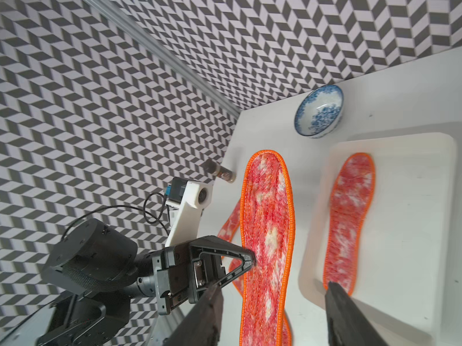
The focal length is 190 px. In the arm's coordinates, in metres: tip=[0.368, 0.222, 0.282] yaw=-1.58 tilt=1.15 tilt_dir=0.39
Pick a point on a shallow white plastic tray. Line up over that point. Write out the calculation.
Shallow white plastic tray: pixel (397, 296)
Where the gripper would land: (387, 301)
Gap right in the image ≈ 0.013 m
Gap up in the image ≈ 0.005 m
Image right, in the arm's axes = (cos(yaw), sin(yaw)) = (cos(-1.58), sin(-1.58)) = (-0.009, -1.000)
Image up, in the arm's axes = (-sin(yaw), cos(yaw)) = (1.000, -0.009)
Move = gap right × image right + gap up × image up = 0.013 × (-0.009, -1.000) + 0.005 × (1.000, -0.009) = (0.005, -0.013) m
Goal = tip + move = (0.368, 0.222) + (0.005, -0.013) = (0.373, 0.209) m
Distance to move = √(0.005² + (-0.013)²) = 0.014 m
Already lined up (within 0.02 m)? 0.014 < 0.02, so yes
